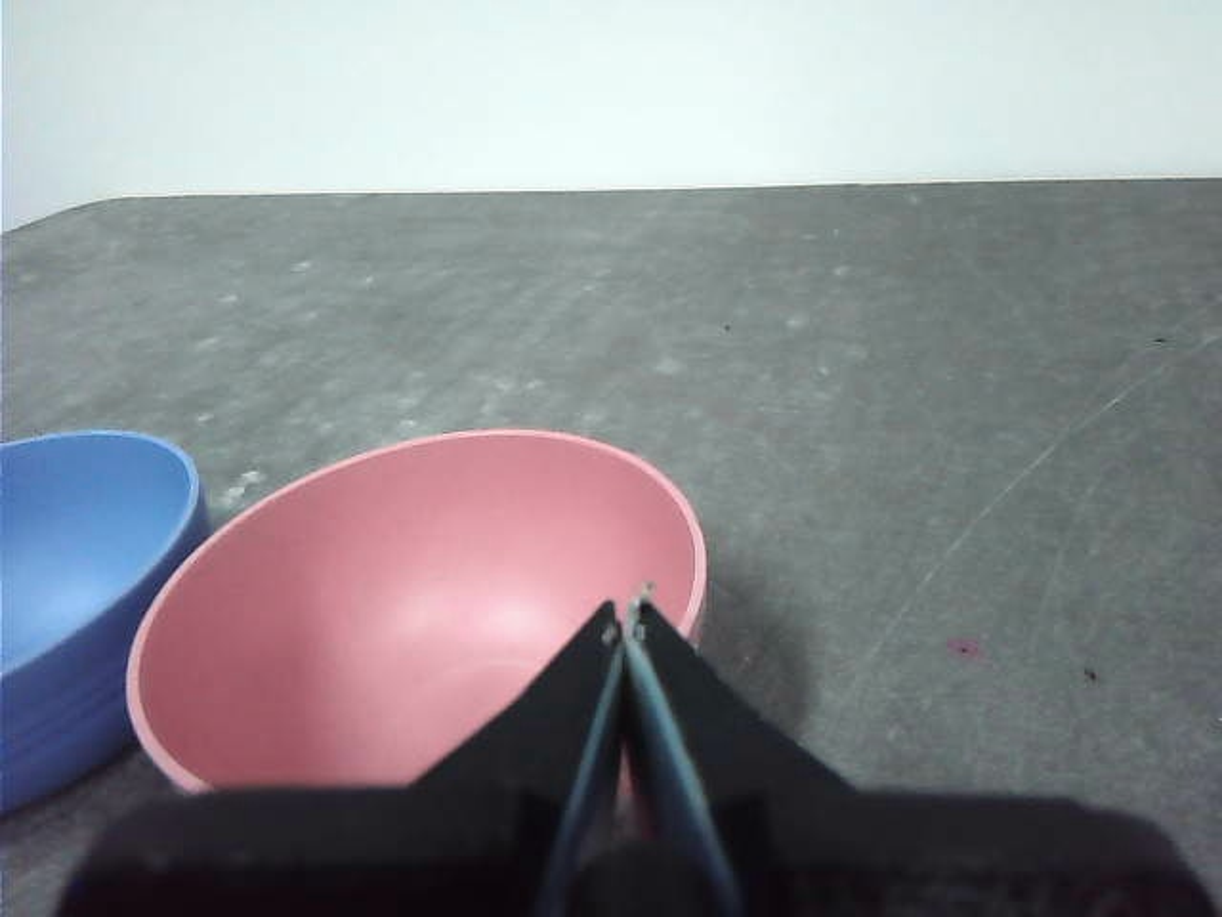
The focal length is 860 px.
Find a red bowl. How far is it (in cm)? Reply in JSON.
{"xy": [371, 612], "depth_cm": 29.0}
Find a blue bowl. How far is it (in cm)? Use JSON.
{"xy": [104, 511], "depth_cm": 33.5}
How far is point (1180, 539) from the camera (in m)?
0.319
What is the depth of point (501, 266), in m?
0.651
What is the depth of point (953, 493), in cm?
35.5
